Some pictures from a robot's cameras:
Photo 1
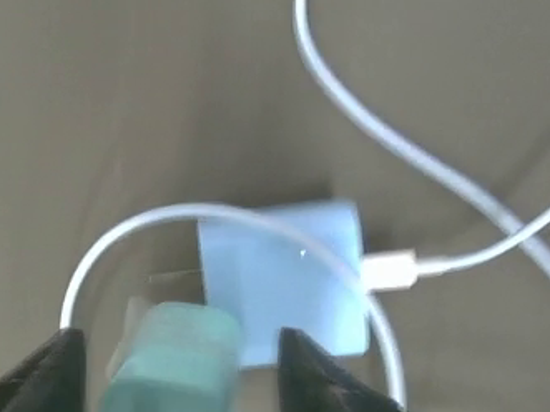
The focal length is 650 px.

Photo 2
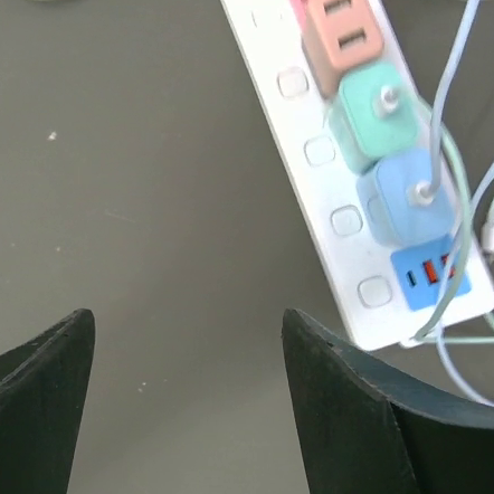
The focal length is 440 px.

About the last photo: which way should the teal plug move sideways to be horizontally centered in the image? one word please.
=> left
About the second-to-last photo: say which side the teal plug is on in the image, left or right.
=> left
